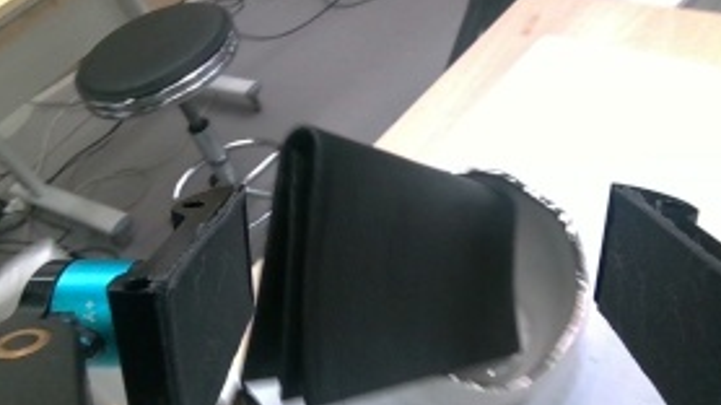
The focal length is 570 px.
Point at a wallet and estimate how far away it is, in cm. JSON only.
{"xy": [385, 307], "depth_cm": 22.1}
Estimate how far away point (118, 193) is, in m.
1.655
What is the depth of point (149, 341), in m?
0.072
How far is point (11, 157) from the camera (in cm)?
152.3
